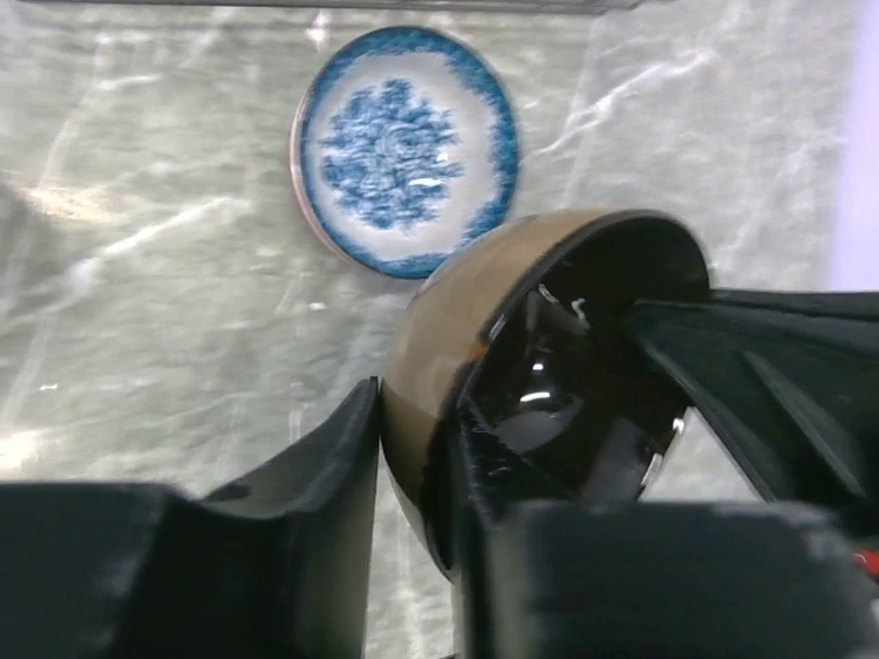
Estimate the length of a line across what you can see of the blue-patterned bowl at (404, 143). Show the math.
Real span ≈ 11.9 cm
Edge pixels: (307, 218), (497, 80)
Span in pixels = sqrt((497 - 307)^2 + (218 - 80)^2) = 235 px
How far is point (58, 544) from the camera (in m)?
0.036
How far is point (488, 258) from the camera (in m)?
0.135
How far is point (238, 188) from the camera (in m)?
0.300
